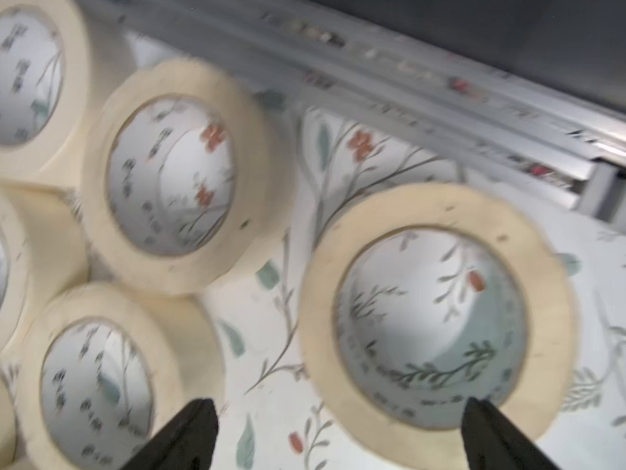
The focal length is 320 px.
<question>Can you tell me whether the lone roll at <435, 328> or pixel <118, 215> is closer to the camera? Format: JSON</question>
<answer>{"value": "lone roll at <435, 328>"}</answer>
